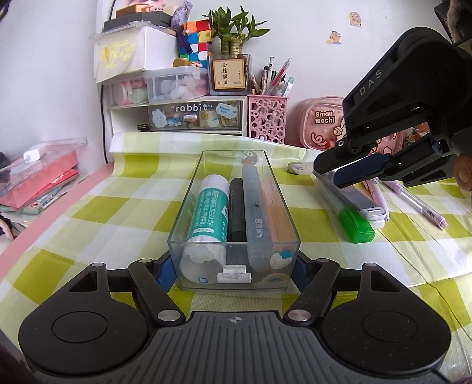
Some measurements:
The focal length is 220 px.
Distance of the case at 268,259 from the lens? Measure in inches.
It's 4.5 inches away.
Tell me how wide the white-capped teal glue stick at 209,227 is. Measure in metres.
Best guess: 0.025 metres.
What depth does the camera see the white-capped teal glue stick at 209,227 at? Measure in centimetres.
Maybe 13.9 centimetres.
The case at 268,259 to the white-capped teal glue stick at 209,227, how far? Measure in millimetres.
Best guess: 45 millimetres.
